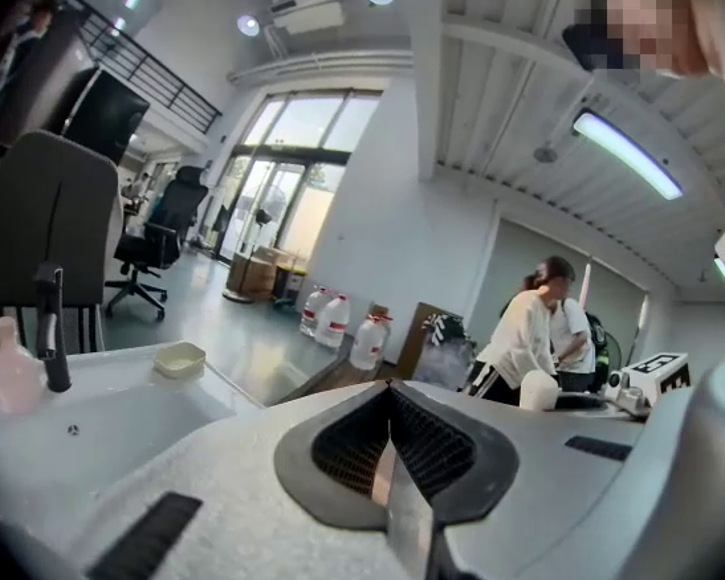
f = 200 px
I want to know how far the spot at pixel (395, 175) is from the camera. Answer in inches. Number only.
104.0
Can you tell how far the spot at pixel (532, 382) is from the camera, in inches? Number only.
5.8
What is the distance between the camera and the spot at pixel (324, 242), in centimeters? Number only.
287.4
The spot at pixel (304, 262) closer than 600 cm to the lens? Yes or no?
Yes
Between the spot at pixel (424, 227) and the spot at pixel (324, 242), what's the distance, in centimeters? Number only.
144.3
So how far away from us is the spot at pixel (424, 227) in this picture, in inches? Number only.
100.2
